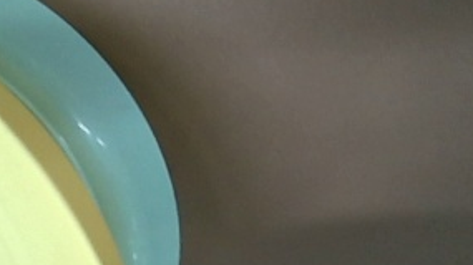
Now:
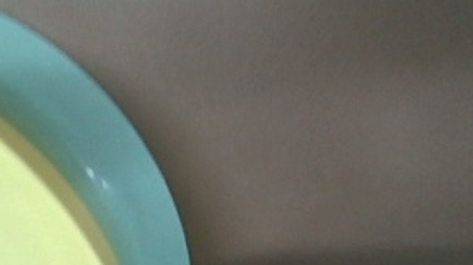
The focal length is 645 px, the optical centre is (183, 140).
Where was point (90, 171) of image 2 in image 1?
[86, 128]
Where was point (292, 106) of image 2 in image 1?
[277, 74]
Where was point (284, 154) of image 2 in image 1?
[268, 118]
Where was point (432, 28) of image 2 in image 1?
[407, 4]
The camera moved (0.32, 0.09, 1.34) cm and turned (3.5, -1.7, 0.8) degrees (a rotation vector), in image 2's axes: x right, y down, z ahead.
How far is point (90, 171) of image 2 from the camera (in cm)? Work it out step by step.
Same point in image 1: (86, 128)
Lens distortion: small
With the camera's turn undone = (86, 128) rotated by (-3.5, 1.7, -0.8) degrees = (106, 169)
Parallax in x = 106 - 90 = 16 px
Pixels from centre = 106 - 183 = -77 px
Depth = (focal length * move right - pixels from centre * move ahead) / parallax = (645 * 0.32 - (-77) * 1.34) / 16 = (206.4 - (-103.18)) / 16 = 309.58 / 16 = 19.3 cm
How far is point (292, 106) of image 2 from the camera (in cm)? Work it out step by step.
Same point in image 1: (277, 74)
Lens distortion: small
With the camera's turn undone = (277, 74) rotated by (-3.5, 1.7, -0.8) degrees = (296, 112)
Parallax in y = 112 - 106 = 6 px, too small to triangulate
Depth by eye ≈ 16.8 cm
